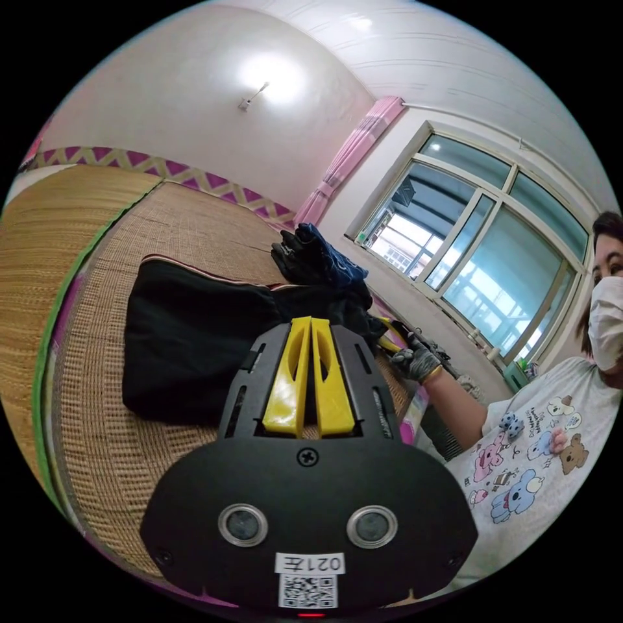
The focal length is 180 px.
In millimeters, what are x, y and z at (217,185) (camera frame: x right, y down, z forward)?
(-909, -1207, 1287)

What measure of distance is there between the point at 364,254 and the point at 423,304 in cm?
65.9

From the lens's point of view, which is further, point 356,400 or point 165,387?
point 165,387

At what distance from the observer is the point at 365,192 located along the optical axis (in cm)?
149.9

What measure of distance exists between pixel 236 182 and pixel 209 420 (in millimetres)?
1957

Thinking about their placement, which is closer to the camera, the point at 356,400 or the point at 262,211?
the point at 356,400

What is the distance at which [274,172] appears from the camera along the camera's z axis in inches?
58.63

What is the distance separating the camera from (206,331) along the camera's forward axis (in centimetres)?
23.2

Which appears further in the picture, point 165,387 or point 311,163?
point 311,163

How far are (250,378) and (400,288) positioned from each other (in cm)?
143.3

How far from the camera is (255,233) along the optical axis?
0.87 m

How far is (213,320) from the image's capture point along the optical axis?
254 millimetres

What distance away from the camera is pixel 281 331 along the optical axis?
4.15 inches

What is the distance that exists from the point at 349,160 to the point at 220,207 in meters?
1.40

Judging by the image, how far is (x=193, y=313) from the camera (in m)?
0.24

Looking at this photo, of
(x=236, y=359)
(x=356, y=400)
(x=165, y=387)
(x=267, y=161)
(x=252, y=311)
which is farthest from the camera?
(x=267, y=161)

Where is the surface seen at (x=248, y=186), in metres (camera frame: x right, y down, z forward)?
(-0.669, -1.278, 1.469)

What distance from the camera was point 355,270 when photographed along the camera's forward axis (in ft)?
2.25

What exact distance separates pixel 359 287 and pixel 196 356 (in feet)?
1.93

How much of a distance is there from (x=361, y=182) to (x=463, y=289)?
4.577 ft

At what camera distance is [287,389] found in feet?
0.24

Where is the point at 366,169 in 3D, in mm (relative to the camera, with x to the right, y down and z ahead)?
(524, -1519, 1487)

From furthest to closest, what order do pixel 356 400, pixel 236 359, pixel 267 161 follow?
pixel 267 161 > pixel 236 359 > pixel 356 400
